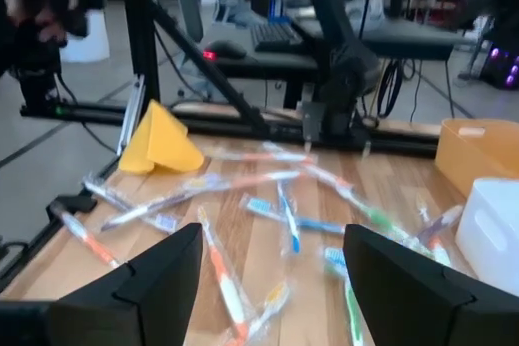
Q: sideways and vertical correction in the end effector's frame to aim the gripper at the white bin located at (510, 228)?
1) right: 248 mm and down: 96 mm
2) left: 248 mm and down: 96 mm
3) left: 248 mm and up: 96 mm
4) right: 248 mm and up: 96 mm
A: 1
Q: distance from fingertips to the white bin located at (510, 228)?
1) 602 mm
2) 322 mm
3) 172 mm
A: 2
